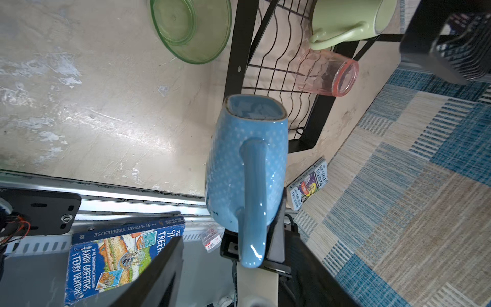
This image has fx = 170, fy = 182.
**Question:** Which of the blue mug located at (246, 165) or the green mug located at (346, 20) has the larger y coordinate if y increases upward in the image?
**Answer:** the green mug

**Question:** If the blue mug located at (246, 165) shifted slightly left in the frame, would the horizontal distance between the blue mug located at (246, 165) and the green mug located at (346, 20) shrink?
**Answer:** no

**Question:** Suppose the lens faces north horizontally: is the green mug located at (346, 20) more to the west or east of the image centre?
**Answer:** east

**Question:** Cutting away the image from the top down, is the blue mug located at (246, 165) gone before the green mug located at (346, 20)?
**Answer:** no

